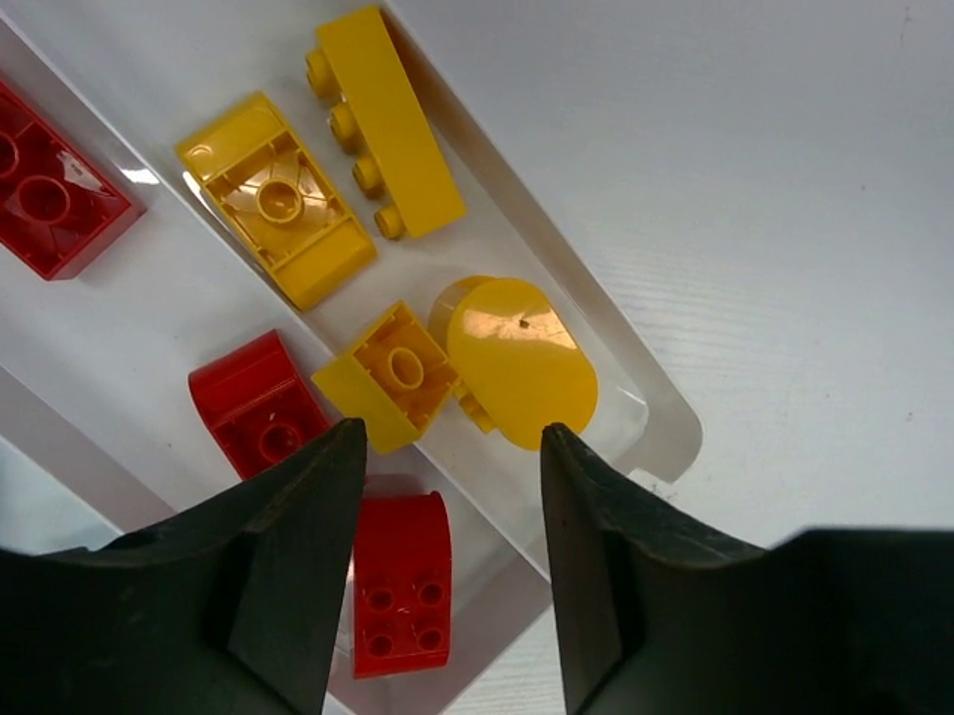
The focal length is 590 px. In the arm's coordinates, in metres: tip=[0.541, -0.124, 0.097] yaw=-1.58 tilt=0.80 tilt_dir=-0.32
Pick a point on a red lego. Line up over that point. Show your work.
Red lego: pixel (403, 539)
Where the gripper would land: (440, 425)
Gap right in the image ≈ -0.007 m
Gap up in the image ≈ -0.042 m
Image right, in the arm's axes = (cos(yaw), sin(yaw)) = (cos(-1.58), sin(-1.58)) = (-0.009, -1.000)
Image up, in the arm's axes = (-sin(yaw), cos(yaw)) = (1.000, -0.009)
Move = gap right * image right + gap up * image up = -0.007 * (-0.009, -1.000) + (-0.042) * (1.000, -0.009) = (-0.042, 0.007) m
Target = tip + move = (0.541, -0.124) + (-0.042, 0.007) = (0.499, -0.117) m
Length of the move = sqrt((-0.042)^2 + 0.007^2) = 0.043 m
Lined up before the move (within 0.02 m)? 0.043 >= 0.02, so no
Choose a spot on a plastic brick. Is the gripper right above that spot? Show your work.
Plastic brick: pixel (355, 63)
Where the gripper would land: (440, 425)
Gap right in the image ≈ -0.019 m
Gap up in the image ≈ 0.100 m
Image right, in the arm's axes = (cos(yaw), sin(yaw)) = (cos(-1.58), sin(-1.58)) = (-0.009, -1.000)
Image up, in the arm's axes = (-sin(yaw), cos(yaw)) = (1.000, -0.009)
Move = gap right * image right + gap up * image up = -0.019 * (-0.009, -1.000) + 0.100 * (1.000, -0.009) = (0.100, 0.018) m
Target = tip + move = (0.541, -0.124) + (0.100, 0.018) = (0.641, -0.106) m
Length of the move = sqrt(0.100^2 + 0.018^2) = 0.102 m
Lined up (within 0.02 m)? 0.102 >= 0.02, so no
